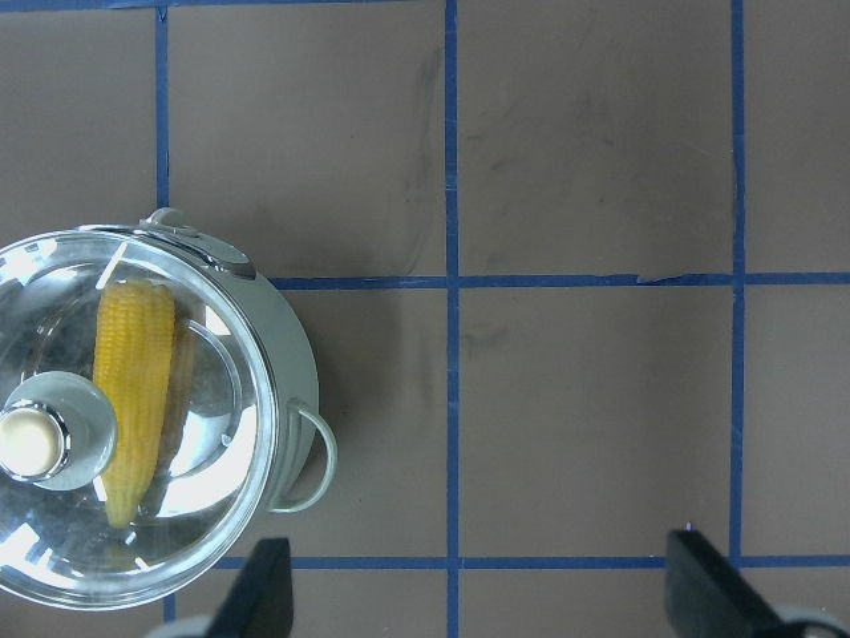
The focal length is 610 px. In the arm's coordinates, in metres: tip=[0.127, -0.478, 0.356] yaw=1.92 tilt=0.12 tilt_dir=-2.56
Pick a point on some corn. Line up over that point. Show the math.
Corn: pixel (134, 342)
Where the gripper would land: (455, 396)
Error right in the picture ≈ -0.217 m
Error up in the picture ≈ 0.050 m
Picture right, in the arm's axes = (cos(yaw), sin(yaw)) = (cos(1.92), sin(1.92)) = (-0.342, 0.940)
Picture up, in the arm's axes = (-sin(yaw), cos(yaw)) = (-0.940, -0.342)
Move = error right · picture right + error up · picture up = -0.217 · (-0.342, 0.940) + 0.050 · (-0.940, -0.342) = (0.027, -0.221) m
Target = tip + move = (0.127, -0.478) + (0.027, -0.221) = (0.154, -0.699) m
Distance to move = √(0.027² + (-0.221)²) = 0.223 m
Lined up before moving (within 0.02 m)? 0.223 ≥ 0.02, so no
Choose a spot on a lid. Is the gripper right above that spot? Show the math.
Lid: pixel (140, 408)
Where the gripper would land: (455, 396)
Error right in the picture ≈ -0.212 m
Error up in the picture ≈ 0.006 m
Picture right, in the arm's axes = (cos(yaw), sin(yaw)) = (cos(1.92), sin(1.92)) = (-0.342, 0.940)
Picture up, in the arm's axes = (-sin(yaw), cos(yaw)) = (-0.940, -0.342)
Move = error right · picture right + error up · picture up = -0.212 · (-0.342, 0.940) + 0.006 · (-0.940, -0.342) = (0.067, -0.201) m
Target = tip + move = (0.127, -0.478) + (0.067, -0.201) = (0.194, -0.679) m
Distance to move = √(0.067² + (-0.201)²) = 0.212 m
Lined up (within 0.02 m)? 0.212 ≥ 0.02, so no
